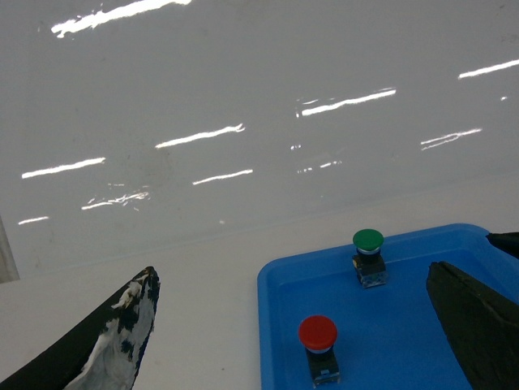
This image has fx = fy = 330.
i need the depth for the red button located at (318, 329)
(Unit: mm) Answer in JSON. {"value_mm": 316}
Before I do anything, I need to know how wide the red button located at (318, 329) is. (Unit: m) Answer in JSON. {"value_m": 0.036}
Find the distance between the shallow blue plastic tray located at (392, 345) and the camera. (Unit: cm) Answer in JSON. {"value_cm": 36.3}
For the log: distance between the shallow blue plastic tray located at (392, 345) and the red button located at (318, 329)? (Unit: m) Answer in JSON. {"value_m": 0.109}
